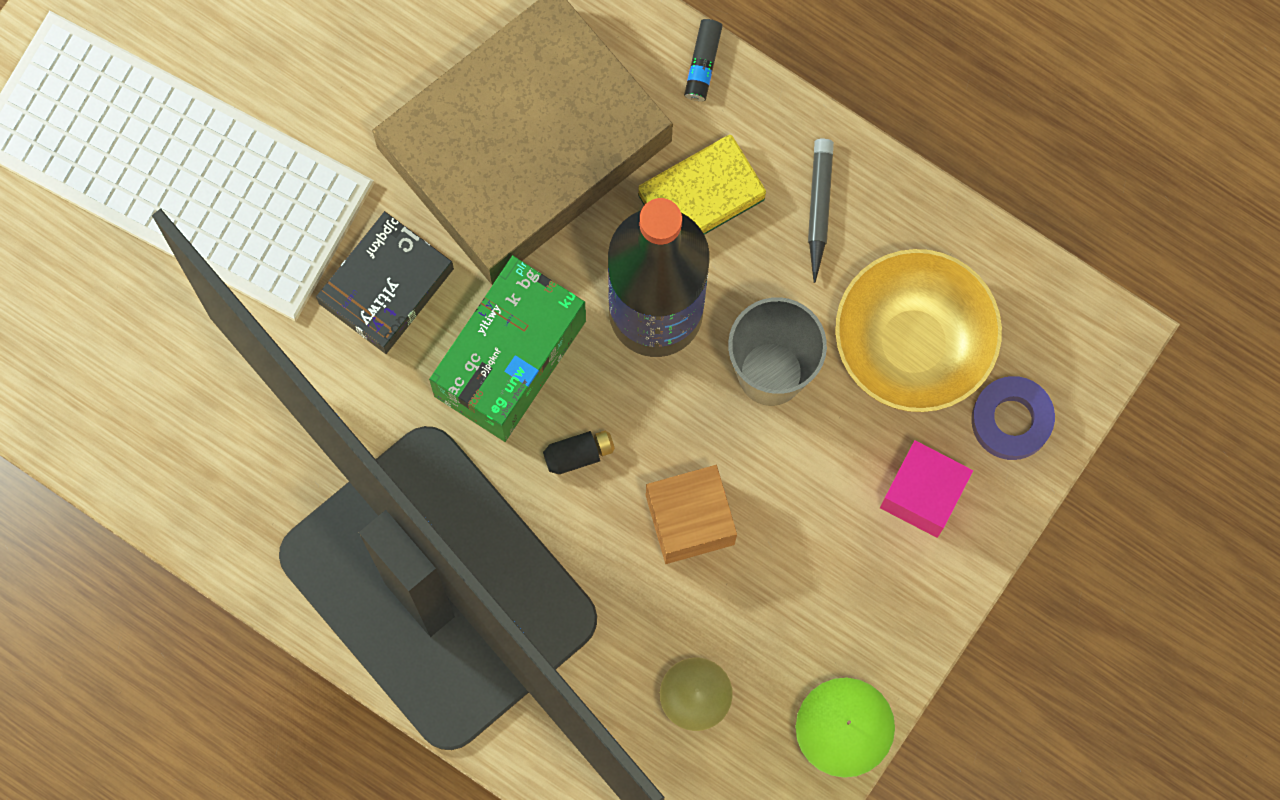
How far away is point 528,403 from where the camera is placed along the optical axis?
2578mm

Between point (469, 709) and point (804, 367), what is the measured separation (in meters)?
0.378

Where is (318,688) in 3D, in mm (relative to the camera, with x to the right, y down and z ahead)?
(-332, 298, 3358)

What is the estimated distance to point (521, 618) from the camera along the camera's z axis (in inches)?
100.44

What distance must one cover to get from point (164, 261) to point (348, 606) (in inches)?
12.60

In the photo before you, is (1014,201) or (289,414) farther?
(1014,201)

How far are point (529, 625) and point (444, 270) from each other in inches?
11.44

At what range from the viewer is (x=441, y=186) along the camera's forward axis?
8.437 feet

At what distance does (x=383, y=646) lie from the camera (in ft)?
8.353

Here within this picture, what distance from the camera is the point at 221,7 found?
265.6 centimetres

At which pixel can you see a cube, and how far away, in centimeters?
(691,514), 252.0 centimeters

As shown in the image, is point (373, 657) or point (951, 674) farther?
point (951, 674)

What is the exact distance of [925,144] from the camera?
11.398 feet

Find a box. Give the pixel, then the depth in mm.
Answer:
(508, 348), 2528 mm

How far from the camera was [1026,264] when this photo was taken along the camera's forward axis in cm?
261.9

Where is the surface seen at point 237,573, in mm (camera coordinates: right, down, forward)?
(-318, 137, 2567)

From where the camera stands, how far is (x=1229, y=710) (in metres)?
3.360

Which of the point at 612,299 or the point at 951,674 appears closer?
the point at 612,299

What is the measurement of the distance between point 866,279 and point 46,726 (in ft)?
3.884
